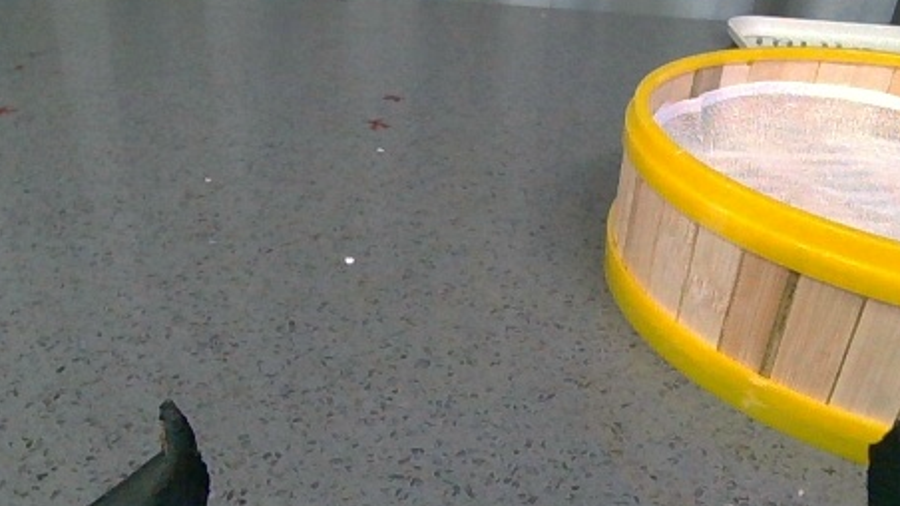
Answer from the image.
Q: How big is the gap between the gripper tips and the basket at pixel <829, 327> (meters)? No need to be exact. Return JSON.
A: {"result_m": 0.15}
